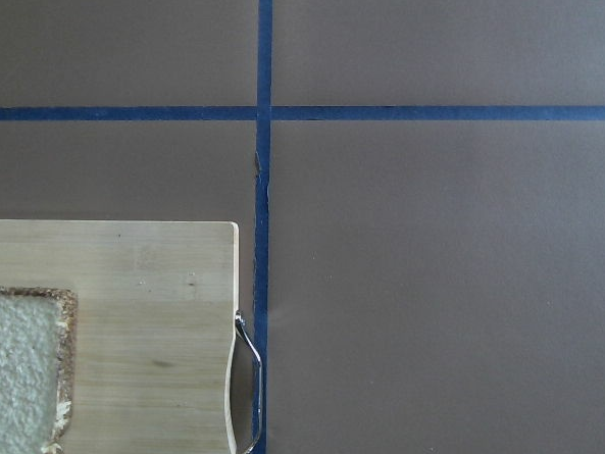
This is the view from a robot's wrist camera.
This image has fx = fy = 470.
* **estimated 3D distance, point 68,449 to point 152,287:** 12.6cm
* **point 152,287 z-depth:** 33.3cm
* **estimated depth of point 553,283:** 33.2cm
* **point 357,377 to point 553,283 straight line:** 15.5cm
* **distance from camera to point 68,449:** 33.0cm
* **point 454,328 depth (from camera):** 33.5cm
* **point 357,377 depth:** 33.7cm
